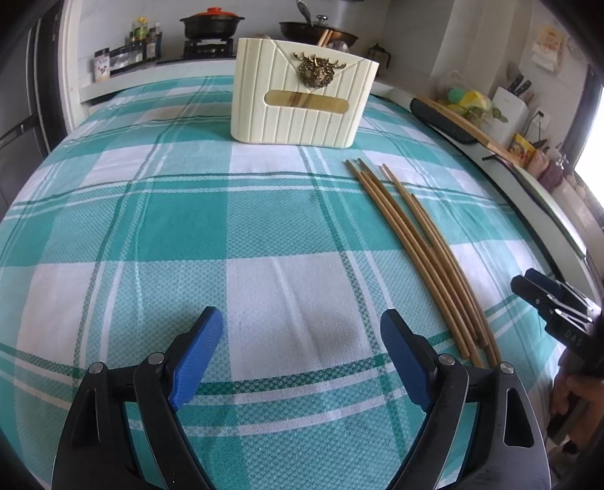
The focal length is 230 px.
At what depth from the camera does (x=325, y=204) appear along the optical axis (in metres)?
0.20

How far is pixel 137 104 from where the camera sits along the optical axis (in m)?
0.33

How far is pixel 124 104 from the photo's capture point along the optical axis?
32.8cm

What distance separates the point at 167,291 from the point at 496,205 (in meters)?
0.49

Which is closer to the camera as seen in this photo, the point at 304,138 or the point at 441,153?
the point at 304,138

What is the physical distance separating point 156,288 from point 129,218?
73 millimetres

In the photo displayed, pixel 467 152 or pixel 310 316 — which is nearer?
pixel 310 316

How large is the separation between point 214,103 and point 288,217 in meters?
0.32

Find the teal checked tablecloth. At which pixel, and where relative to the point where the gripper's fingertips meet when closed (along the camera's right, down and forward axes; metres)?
[181,226], offset (-0.085, -0.051, 0.022)

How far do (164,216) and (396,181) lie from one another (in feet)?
0.78

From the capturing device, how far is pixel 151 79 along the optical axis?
16.42 inches

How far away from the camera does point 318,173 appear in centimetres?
22.7

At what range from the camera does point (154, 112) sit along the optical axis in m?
0.29

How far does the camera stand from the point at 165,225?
15.0 cm

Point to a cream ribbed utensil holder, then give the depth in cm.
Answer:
(302,102), 21.8 cm

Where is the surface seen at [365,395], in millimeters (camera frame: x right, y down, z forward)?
(35, 78, 103)

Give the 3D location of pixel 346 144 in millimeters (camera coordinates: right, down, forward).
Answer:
(60, -135, 276)

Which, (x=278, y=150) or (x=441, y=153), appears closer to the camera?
(x=278, y=150)

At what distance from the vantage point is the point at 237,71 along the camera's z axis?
184 mm
